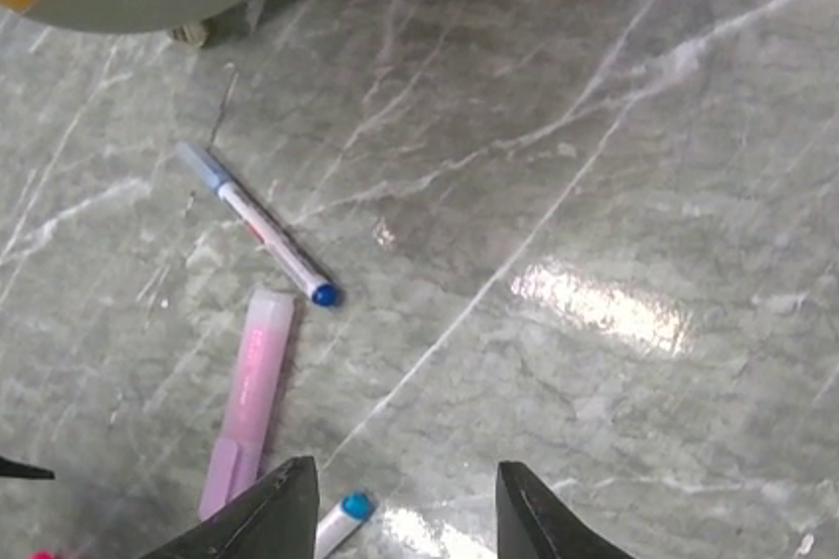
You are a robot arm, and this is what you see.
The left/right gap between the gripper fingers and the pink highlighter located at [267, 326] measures 7 cm to the left.
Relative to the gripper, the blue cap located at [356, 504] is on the left.
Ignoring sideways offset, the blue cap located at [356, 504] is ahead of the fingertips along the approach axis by 9 cm.
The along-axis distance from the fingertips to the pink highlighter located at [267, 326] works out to 17 cm.
